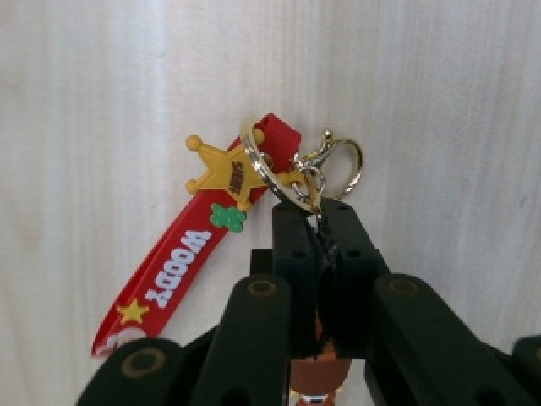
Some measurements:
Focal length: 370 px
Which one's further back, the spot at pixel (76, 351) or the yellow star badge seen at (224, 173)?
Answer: The spot at pixel (76, 351)
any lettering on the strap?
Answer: Yes, it says WOODY in white letters.
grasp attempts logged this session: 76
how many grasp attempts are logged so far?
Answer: 76 grasp attempts are logged this session.
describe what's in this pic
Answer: A black gripper is over a keychain with a red strap, a yellow star charm and metal rings, lying on a pale wood-look surface.
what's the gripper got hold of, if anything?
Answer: Its fingers are closed on or around part of the keychain, near the metal rings.
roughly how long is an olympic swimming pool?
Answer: 50 metres
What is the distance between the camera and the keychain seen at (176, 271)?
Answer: About 134 millimeters
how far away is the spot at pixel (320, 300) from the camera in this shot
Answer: About 84 millimeters
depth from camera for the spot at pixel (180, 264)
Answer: About 133 millimeters
